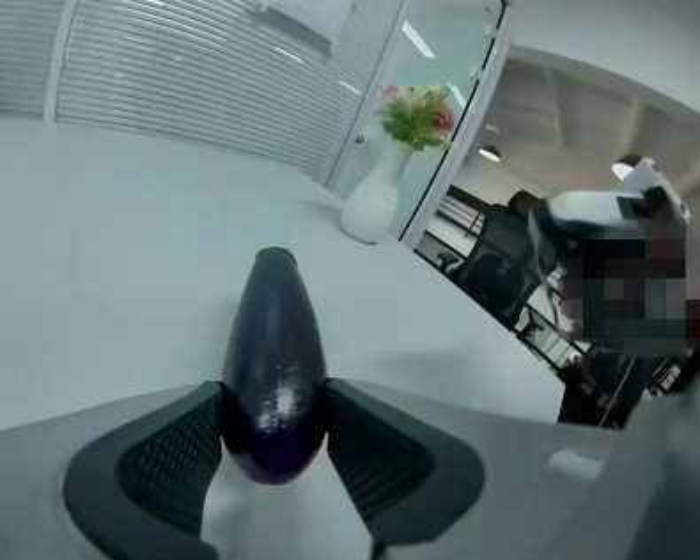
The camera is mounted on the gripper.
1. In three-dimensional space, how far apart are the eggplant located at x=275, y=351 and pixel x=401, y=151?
Estimated: 0.471 m.
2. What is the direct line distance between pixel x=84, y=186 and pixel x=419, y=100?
~0.555 m
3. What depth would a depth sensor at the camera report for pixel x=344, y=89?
Pixel x=344, y=89 sits about 0.967 m away.
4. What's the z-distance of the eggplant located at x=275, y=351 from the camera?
0.103 m, roughly.
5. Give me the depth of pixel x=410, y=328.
Roughly 0.346 m.
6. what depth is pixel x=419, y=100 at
That's 0.404 m.
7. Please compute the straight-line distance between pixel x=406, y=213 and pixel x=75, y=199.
About 1.808 m, straight-line.
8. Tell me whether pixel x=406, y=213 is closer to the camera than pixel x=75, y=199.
No.
